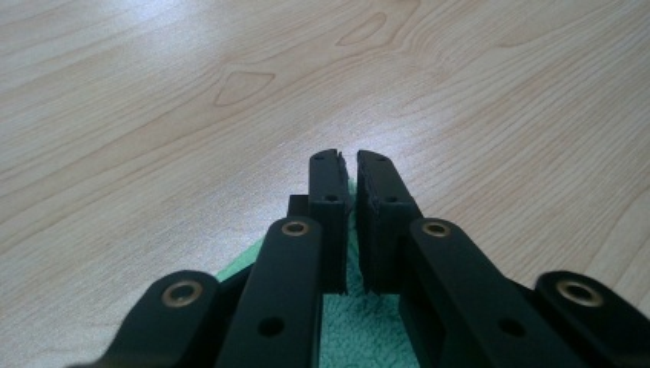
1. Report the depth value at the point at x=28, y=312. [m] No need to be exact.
0.11 m
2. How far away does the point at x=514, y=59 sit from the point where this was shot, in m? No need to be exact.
0.18 m
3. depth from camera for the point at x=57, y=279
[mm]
111 mm
